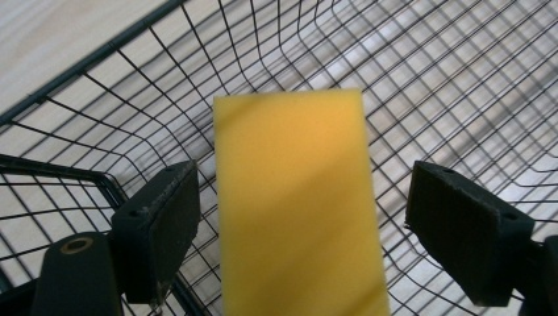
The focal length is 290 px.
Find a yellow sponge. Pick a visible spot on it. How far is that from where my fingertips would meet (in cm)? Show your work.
Where the fingertips would meet: at (303, 177), depth ≈ 11.4 cm
Yellow sponge: at (303, 267), depth ≈ 11.1 cm
Ahead = object depth - fingertip depth = 11.1 - 11.4 = -0.3 cm
Right of the fingertips ≈ 0.0 cm
Down from the fingertips ≈ 3.5 cm
Total distance = √(ahead² + right² + down²) = √((-0.3)² + 0.0² + 3.5²) = 3.5 cm
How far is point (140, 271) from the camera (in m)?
0.062
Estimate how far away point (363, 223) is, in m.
0.114
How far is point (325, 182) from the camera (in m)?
0.117
